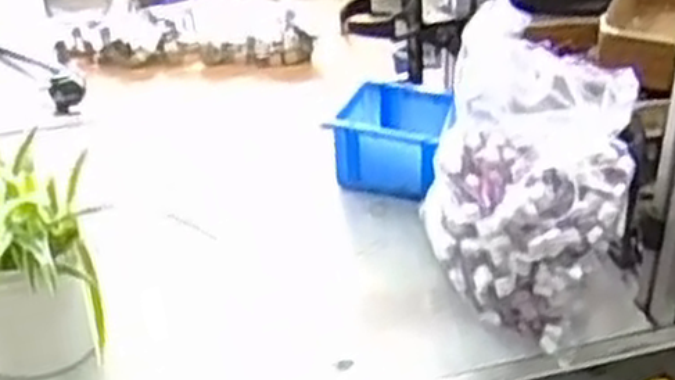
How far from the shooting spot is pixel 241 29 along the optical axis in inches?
58.21

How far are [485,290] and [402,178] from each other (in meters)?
0.205

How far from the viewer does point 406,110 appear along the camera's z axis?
3.499 ft

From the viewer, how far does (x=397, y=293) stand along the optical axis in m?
0.895

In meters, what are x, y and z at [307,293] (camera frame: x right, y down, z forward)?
(-0.024, 0.085, 0.890)

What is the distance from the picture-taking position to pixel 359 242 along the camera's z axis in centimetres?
95.9

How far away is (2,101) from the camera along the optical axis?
1.207 m

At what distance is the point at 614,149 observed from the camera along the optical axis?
32.48 inches

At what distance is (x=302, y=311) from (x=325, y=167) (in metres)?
0.222

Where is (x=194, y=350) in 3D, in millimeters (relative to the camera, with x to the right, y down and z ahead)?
(-107, 122, 825)

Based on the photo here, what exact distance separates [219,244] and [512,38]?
0.296m

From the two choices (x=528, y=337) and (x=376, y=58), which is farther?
(x=376, y=58)

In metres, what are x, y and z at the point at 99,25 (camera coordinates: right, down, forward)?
(-0.306, -0.211, 1.478)

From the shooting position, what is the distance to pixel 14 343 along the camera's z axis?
78.7 cm

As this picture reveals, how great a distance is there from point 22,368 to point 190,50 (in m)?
0.723

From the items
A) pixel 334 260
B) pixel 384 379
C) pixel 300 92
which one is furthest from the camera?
pixel 300 92

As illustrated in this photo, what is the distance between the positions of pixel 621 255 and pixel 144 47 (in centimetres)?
77.6

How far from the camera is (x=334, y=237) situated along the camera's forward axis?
3.170 feet

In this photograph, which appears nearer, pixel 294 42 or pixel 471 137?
pixel 471 137

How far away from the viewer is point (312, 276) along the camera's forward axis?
91.0 cm

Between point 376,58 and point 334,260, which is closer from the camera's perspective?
point 334,260

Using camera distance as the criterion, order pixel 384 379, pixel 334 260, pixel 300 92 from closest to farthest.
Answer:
1. pixel 384 379
2. pixel 334 260
3. pixel 300 92

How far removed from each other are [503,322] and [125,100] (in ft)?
2.208
